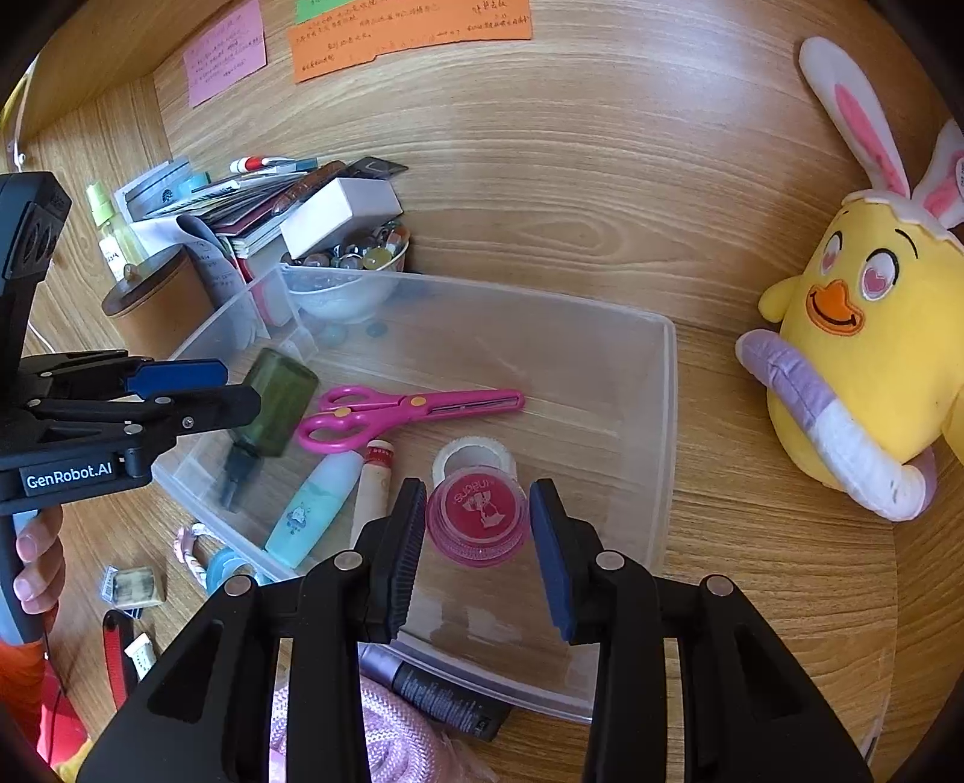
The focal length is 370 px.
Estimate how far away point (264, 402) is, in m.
0.184
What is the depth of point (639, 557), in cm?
9.1
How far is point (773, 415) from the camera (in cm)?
16.6
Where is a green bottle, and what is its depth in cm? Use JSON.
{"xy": [286, 384], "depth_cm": 19.3}
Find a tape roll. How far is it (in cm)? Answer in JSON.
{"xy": [467, 452], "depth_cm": 17.1}
